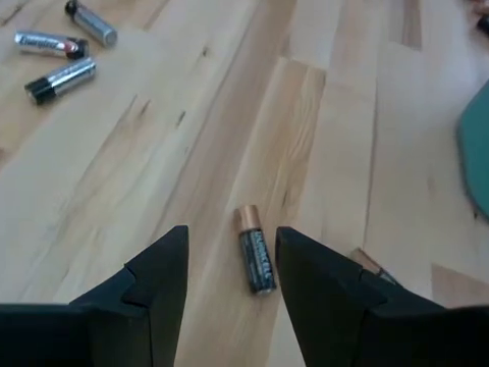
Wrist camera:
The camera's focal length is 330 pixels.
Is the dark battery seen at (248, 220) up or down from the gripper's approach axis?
Down
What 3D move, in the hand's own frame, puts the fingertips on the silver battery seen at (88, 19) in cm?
Left by 10.1 centimeters, up by 9.1 centimeters, forward by 19.1 centimeters
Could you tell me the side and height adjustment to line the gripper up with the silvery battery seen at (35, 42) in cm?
Left by 13.3 centimeters, up by 7.3 centimeters
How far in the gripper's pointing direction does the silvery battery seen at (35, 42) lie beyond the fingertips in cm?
16.4 centimeters
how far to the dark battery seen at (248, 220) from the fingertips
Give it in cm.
8.3 centimeters
